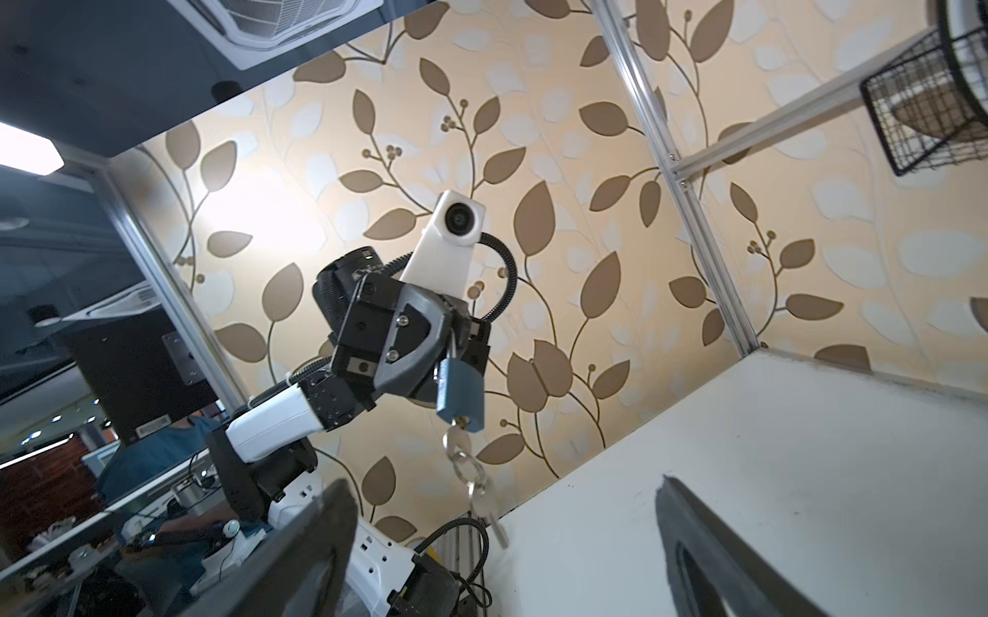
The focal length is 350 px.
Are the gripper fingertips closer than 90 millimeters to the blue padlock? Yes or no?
Yes
